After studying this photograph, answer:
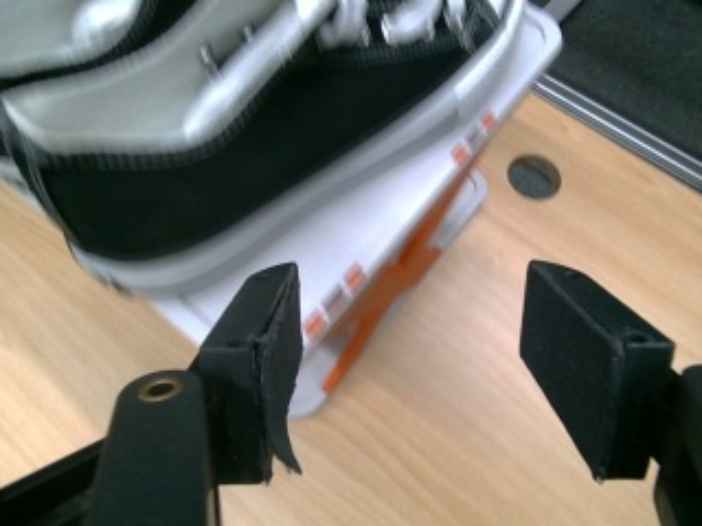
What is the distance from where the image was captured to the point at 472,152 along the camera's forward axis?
22.8 centimetres

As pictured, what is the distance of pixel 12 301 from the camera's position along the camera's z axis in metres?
0.379

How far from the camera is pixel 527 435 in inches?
13.50

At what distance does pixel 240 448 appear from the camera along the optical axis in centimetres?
7.5

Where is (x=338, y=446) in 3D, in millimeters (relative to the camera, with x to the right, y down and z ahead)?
(-8, 131, 340)

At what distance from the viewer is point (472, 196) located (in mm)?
417

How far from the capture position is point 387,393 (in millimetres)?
354

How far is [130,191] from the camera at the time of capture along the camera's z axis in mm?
175

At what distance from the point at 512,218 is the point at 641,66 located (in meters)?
1.304

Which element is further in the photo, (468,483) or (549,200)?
(549,200)

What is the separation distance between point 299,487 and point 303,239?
20.5 centimetres

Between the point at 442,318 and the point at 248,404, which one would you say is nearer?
the point at 248,404

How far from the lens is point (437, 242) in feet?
1.318

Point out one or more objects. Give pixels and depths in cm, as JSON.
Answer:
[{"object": "blurred sneaker flank", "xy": [240, 165], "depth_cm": 18.5}]

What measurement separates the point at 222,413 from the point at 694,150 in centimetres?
154.0

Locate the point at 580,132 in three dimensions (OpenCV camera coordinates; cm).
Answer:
(22.2, -12.6, 45.0)

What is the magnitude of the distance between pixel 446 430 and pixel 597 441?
28.6 centimetres

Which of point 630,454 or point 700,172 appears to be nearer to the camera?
point 630,454
